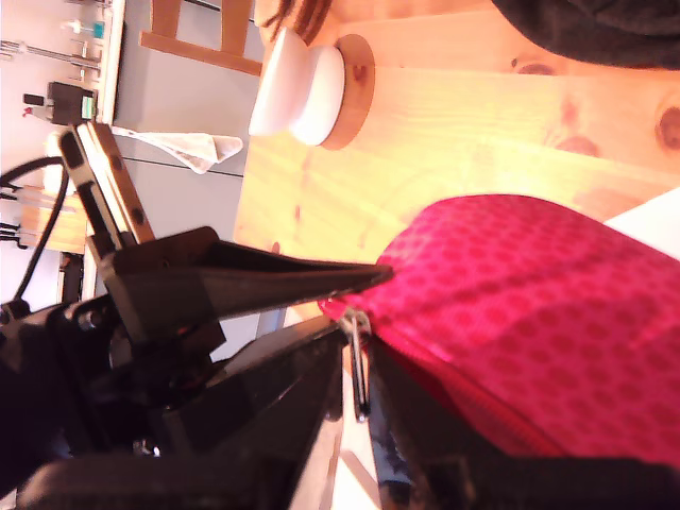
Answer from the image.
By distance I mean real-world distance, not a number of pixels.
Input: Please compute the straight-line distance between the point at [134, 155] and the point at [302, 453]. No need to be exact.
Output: 2262 millimeters
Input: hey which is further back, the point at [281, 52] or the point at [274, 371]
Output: the point at [281, 52]
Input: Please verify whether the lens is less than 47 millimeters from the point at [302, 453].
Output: nope
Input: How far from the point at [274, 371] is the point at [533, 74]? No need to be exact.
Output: 292 millimeters
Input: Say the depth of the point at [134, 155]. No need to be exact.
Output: 2093 millimeters
